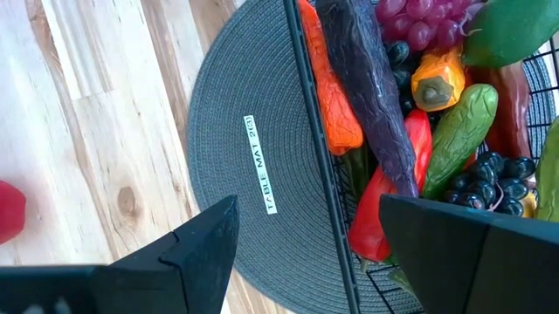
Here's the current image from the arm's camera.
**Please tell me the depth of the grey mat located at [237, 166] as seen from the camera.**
27cm.

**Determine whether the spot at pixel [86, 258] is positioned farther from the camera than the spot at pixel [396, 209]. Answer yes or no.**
Yes.

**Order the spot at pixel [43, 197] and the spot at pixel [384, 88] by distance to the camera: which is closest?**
The spot at pixel [384, 88].

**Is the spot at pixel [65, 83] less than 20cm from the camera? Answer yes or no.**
No.

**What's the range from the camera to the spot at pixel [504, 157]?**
22cm.

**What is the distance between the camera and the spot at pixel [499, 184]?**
20cm.

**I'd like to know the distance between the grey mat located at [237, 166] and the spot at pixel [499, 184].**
21cm.

